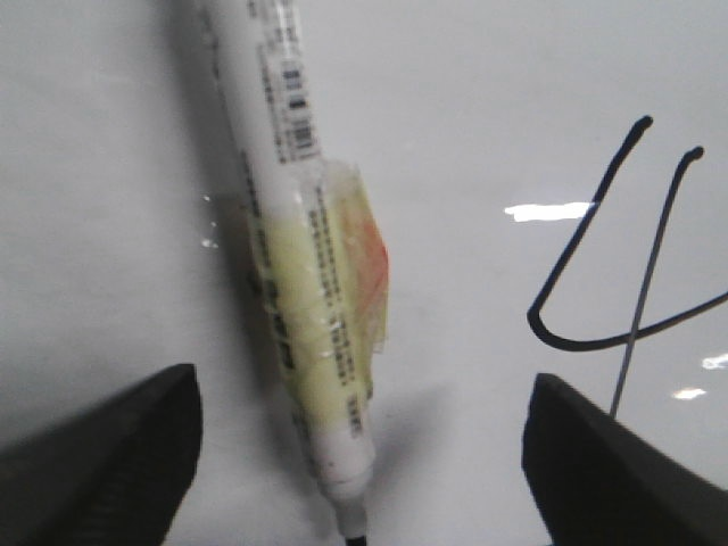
Input: The point at column 32, row 264 and the point at column 694, row 92: which one is nearer to the camera?
Output: The point at column 32, row 264.
Input: How far does the point at column 58, row 52 lie from the point of view of this shot? Measure in m.
Output: Looks like 0.105 meters.
Input: Depth reading at the point at column 29, row 505? Measure in m.
Output: It's roughly 0.064 meters from the lens.
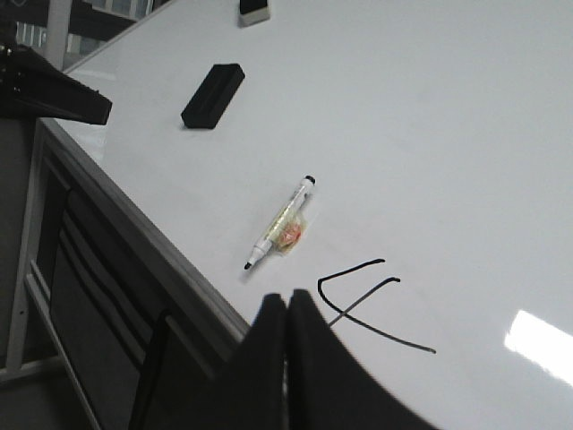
Input: The point at column 273, row 311 and the point at column 309, row 197: which one is nearer to the camera?
Output: The point at column 273, row 311.
Input: How far does the point at column 551, row 127 lie from the point of view of this shot? Measure in m.
Output: Looks like 0.464 meters.
Input: Depth reading at the point at column 12, row 263? Measure in m.
Output: It's roughly 1.085 meters from the lens.
